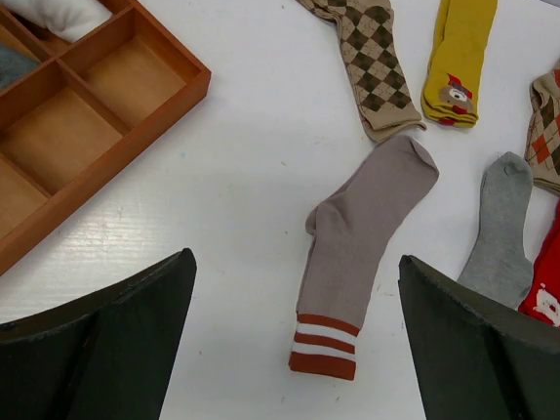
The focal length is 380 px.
1. Say left or right: where is the gripper relative to the taupe sock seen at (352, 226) in the picture?
Left.
2. In this photo, would you say the taupe sock is down or up from the red-striped cuff?
Up.
3. Relative to the gripper, is the red-striped cuff on the right or the left in this photo?
Right.
